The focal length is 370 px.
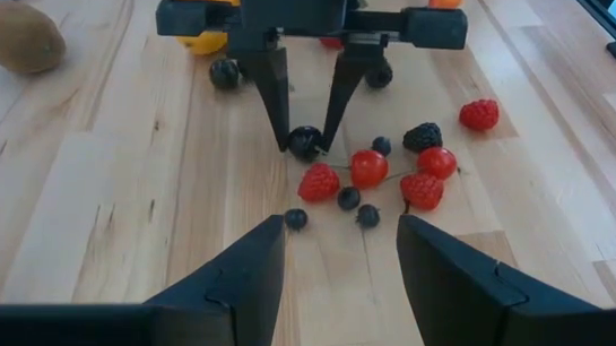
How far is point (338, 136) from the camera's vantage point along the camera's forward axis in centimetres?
27.9

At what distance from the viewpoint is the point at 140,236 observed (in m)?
0.24

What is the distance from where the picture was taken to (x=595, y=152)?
26.1 cm

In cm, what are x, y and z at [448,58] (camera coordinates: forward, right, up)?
(32.8, 12.8, 10.5)

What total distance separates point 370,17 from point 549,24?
254 millimetres

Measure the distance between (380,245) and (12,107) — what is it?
1.058ft

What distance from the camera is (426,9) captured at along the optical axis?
197 mm

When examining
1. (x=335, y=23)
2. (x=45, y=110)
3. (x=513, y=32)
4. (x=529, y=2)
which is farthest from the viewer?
(x=529, y=2)

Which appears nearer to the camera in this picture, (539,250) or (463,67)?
(539,250)

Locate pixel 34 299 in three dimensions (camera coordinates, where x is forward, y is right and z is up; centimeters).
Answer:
(21.5, -16.0, -7.4)

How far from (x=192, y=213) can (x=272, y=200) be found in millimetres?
54

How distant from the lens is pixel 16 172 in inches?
10.65

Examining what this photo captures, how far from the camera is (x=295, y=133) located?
25.7 cm

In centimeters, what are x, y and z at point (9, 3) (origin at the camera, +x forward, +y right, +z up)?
(31.3, -25.6, 14.5)

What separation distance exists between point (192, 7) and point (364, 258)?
179 millimetres

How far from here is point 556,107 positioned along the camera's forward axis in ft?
0.94

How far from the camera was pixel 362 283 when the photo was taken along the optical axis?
0.21 meters

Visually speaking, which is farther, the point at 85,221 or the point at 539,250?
the point at 85,221

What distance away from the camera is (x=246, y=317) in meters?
0.06

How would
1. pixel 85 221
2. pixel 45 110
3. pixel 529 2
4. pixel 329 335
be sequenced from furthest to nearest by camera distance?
pixel 529 2, pixel 45 110, pixel 85 221, pixel 329 335

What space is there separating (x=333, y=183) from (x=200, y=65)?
185 mm

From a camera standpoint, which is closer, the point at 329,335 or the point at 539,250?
the point at 329,335

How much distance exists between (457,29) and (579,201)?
14.5 cm
